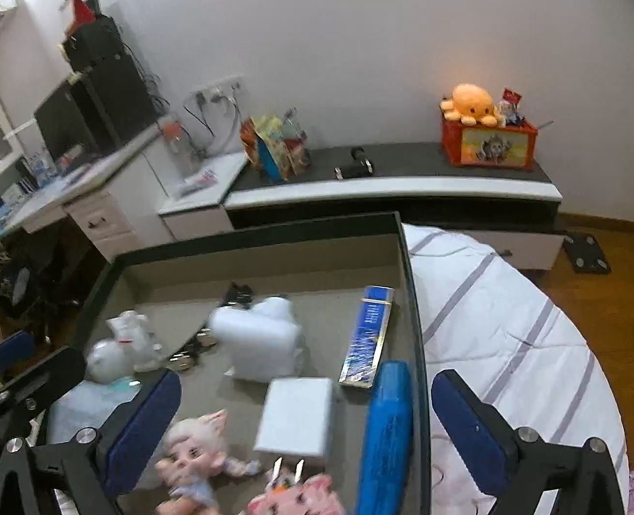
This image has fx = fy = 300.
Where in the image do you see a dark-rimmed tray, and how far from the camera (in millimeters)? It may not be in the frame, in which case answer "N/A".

column 410, row 294, 172 mm

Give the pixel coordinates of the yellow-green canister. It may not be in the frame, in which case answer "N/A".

N/A

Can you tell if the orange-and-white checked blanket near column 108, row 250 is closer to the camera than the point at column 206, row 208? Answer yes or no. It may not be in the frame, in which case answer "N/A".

N/A

